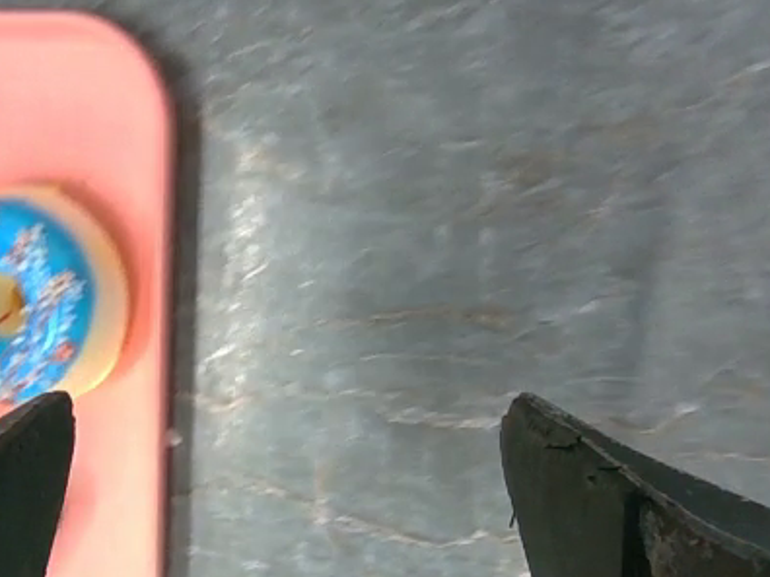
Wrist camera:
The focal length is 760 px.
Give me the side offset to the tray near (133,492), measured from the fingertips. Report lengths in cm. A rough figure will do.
left: 5 cm
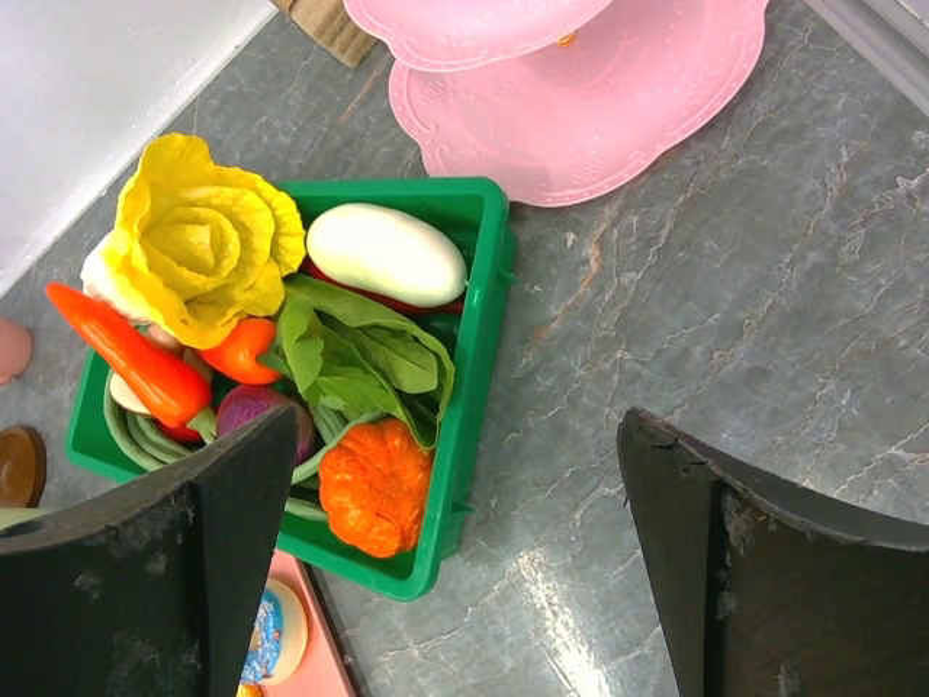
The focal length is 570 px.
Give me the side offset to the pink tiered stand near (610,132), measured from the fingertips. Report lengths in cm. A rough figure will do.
right: 10 cm
